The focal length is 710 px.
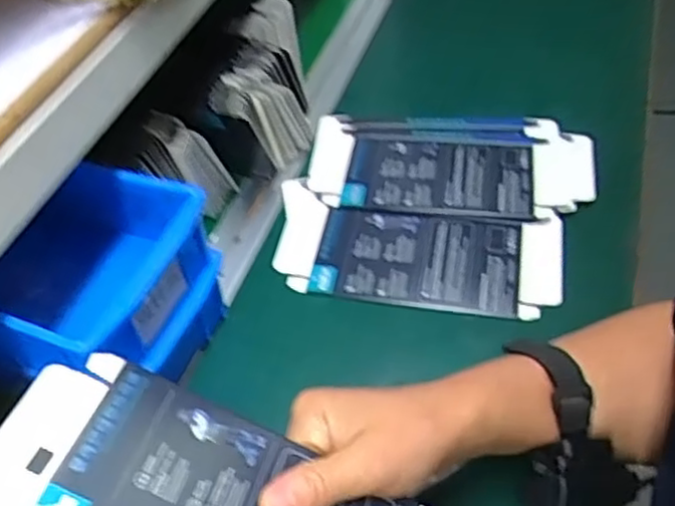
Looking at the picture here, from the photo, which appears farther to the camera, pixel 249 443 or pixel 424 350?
pixel 424 350

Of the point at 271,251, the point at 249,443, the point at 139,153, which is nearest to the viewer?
the point at 249,443

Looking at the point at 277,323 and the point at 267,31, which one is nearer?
the point at 277,323

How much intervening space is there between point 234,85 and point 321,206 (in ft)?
0.410

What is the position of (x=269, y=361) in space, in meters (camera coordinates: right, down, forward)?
(-0.050, 0.080, 0.520)

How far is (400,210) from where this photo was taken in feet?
1.972

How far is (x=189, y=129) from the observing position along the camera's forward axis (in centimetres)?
55.3

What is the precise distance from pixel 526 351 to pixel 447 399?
7.4 cm

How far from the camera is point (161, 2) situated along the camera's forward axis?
472mm

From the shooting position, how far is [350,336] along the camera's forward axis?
1.758ft

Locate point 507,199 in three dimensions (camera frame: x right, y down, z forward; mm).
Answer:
(143, -45, 593)

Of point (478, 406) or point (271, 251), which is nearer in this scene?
point (478, 406)

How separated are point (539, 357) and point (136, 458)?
0.761ft

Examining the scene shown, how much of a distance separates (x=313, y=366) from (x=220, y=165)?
19.2 centimetres

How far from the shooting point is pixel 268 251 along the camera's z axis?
581 mm

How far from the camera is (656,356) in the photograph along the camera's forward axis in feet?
1.381

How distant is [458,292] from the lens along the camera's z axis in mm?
544

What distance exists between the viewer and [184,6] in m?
0.486

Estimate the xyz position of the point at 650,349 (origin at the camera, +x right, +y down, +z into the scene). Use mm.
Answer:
(188, 58, 424)

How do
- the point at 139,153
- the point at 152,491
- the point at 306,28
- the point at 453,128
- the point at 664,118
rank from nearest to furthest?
the point at 152,491 → the point at 139,153 → the point at 453,128 → the point at 306,28 → the point at 664,118

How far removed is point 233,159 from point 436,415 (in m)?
0.339

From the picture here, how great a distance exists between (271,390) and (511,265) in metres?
0.211

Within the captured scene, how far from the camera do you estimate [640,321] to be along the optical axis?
1.455 feet
